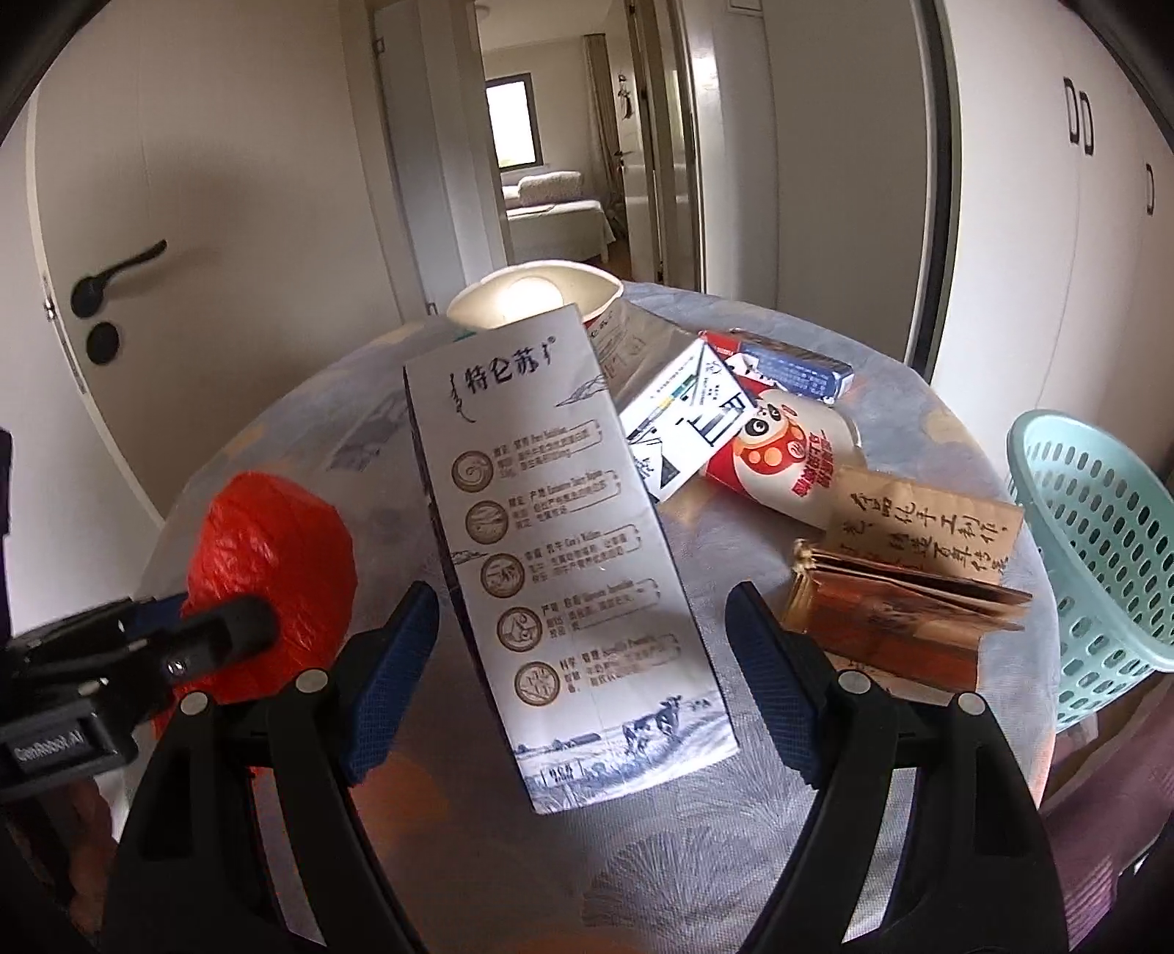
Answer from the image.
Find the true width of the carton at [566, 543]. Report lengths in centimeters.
5.1 cm.
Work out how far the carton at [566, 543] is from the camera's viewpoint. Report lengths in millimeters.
106 mm.
